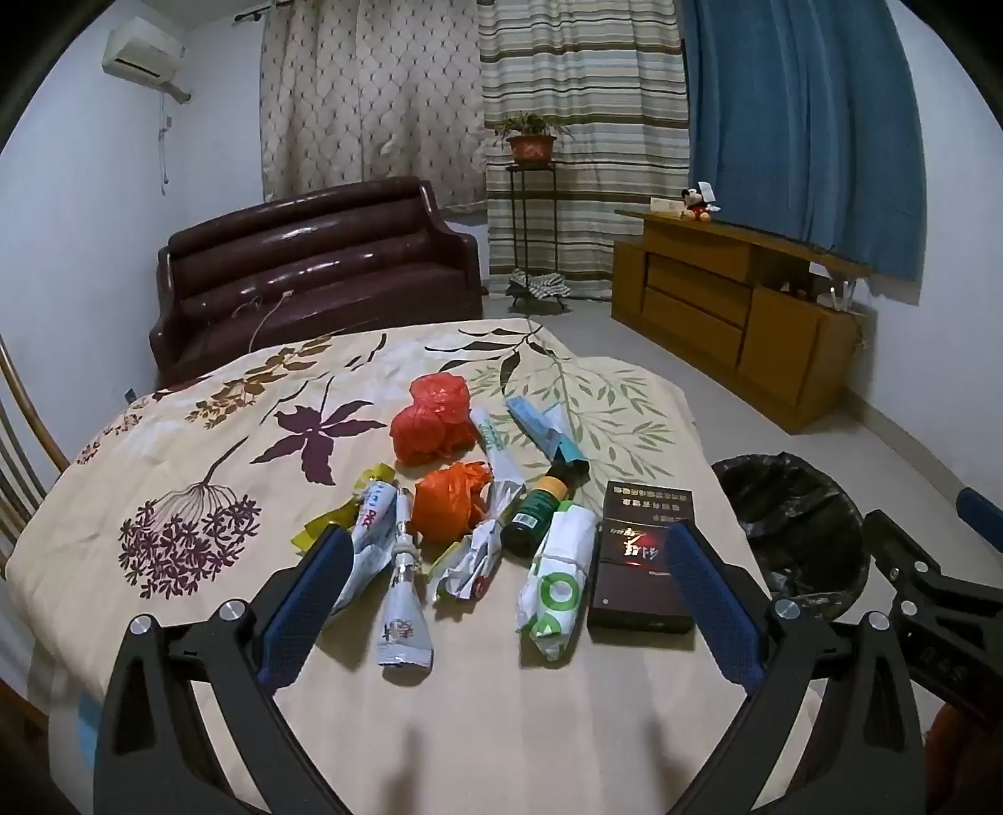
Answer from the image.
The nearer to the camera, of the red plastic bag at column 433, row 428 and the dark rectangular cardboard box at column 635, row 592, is the dark rectangular cardboard box.
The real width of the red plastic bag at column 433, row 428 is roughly 6 cm.
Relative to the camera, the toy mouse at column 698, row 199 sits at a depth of 147 cm.
